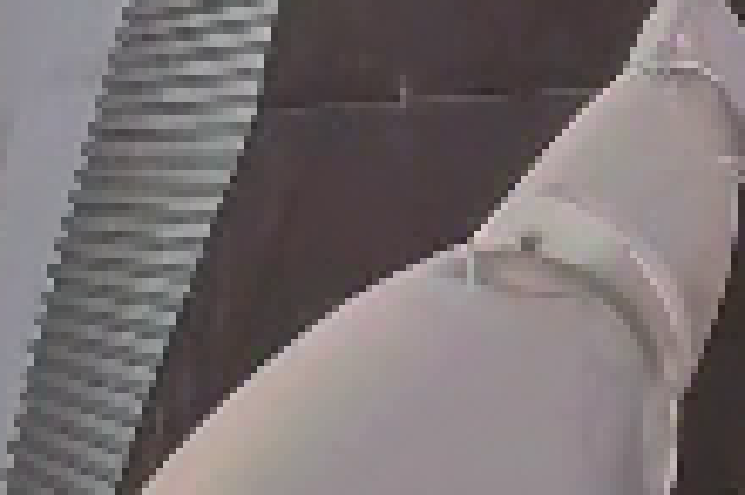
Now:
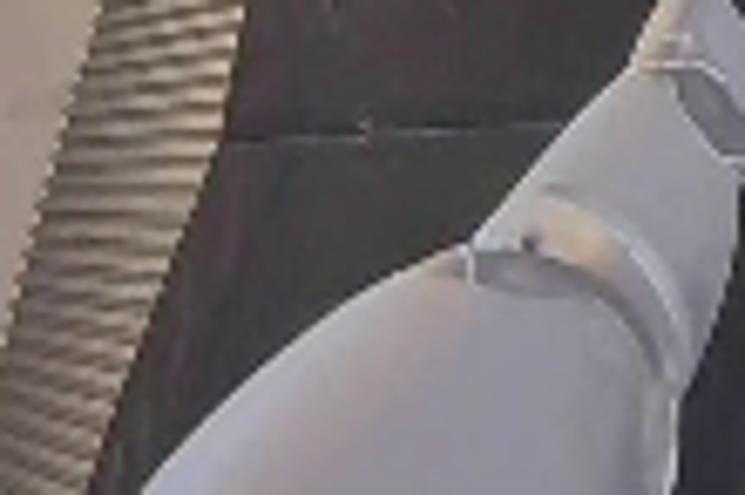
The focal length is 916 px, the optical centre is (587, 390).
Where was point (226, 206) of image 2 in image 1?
[267, 171]
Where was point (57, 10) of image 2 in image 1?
out of view
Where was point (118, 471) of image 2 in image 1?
[158, 437]
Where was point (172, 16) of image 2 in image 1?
out of view
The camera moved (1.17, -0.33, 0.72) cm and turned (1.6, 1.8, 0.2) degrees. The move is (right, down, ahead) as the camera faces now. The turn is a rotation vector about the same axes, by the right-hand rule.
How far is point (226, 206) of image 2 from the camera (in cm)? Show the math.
Same point in image 1: (267, 171)
Lens distortion: too large to triangulate
Depth by eye ≈ 114.3 cm
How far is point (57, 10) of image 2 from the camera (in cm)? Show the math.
Same point in image 1: out of view, so can't triangulate
Depth by eye ≈ 150.7 cm
